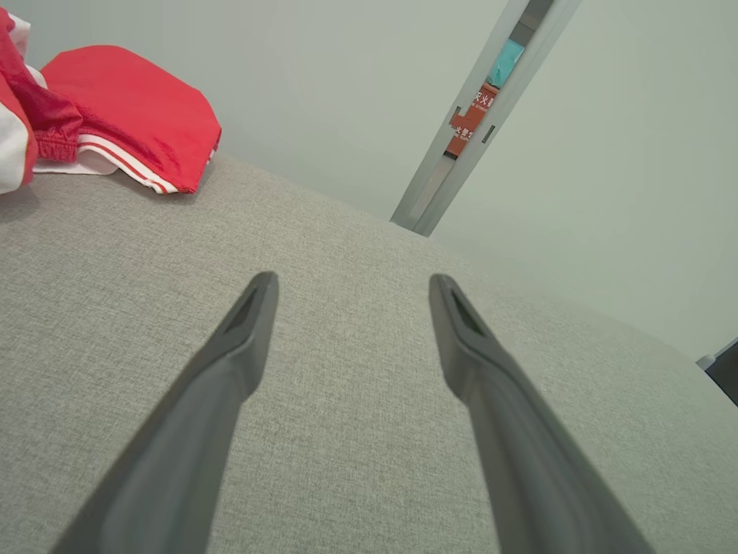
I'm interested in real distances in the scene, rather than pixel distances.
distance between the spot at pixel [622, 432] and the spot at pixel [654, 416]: 8.1 cm
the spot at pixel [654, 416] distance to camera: 39.3 cm
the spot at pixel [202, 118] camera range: 36.0 cm
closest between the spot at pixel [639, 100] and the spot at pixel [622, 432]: The spot at pixel [622, 432]
